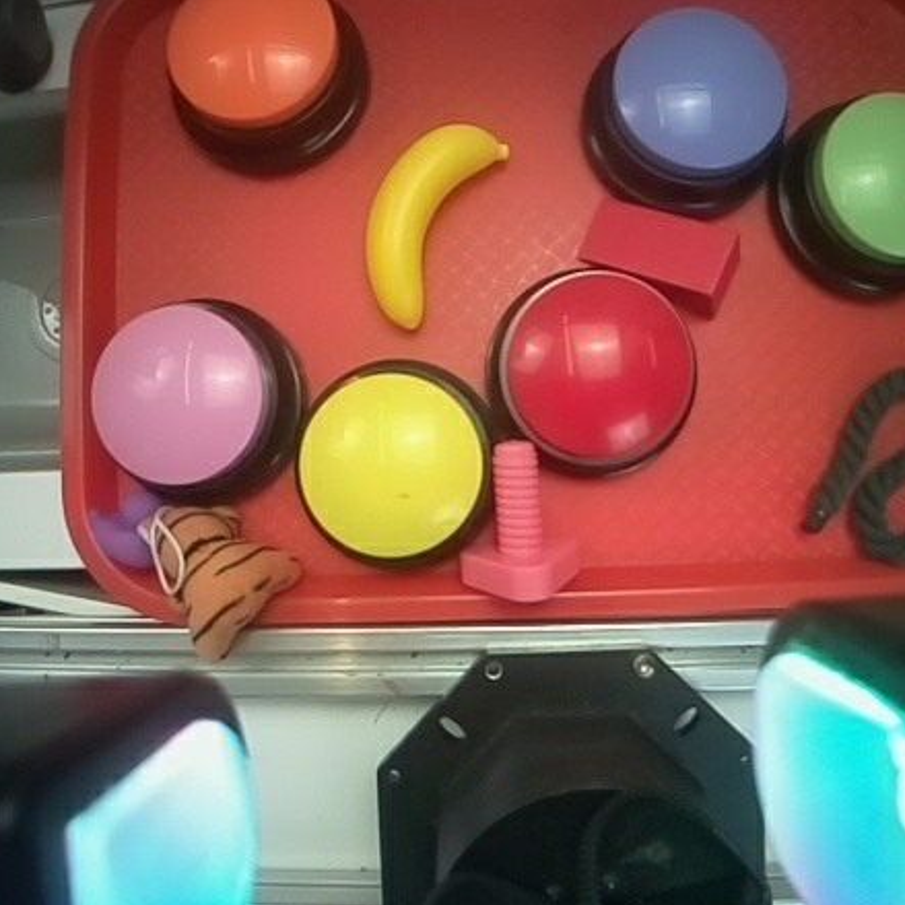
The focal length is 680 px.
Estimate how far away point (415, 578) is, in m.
0.283
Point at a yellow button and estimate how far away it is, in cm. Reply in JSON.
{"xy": [392, 466], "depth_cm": 25.8}
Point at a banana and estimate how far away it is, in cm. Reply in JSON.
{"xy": [415, 217], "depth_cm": 27.6}
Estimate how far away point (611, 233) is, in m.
0.287
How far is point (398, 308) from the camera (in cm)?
27.7
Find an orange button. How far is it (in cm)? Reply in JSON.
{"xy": [256, 44], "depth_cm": 26.1}
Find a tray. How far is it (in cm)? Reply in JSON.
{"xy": [749, 524], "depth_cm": 29.2}
